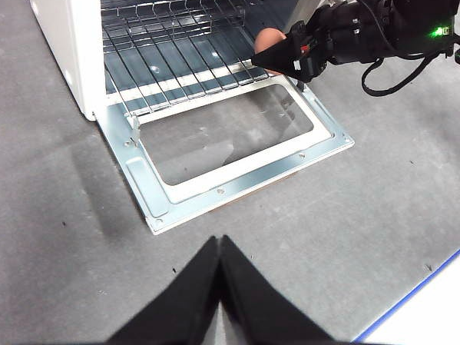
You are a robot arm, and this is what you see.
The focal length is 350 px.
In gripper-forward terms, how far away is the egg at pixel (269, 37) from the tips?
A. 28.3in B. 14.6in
B. 14.6in

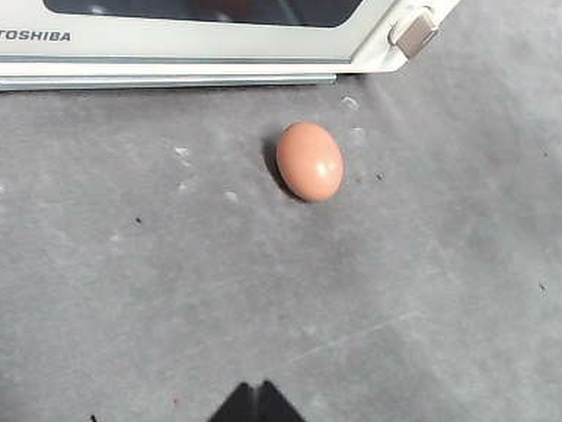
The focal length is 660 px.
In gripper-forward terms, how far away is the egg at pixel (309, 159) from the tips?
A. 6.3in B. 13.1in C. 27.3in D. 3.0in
B. 13.1in

